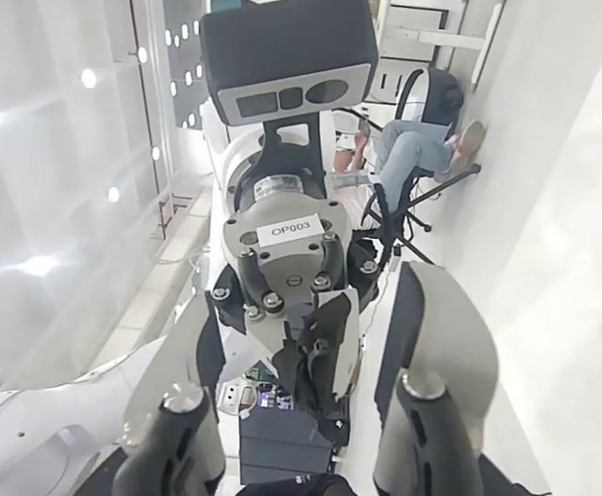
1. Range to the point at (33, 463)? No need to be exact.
41 centimetres.
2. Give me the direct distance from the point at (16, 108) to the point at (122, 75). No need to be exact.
184 centimetres.
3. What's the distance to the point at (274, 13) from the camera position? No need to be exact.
17 centimetres.
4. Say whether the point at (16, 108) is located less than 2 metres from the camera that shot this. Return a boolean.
False
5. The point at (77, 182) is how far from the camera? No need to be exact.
537 centimetres.
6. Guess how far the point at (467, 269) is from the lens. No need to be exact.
235 centimetres.
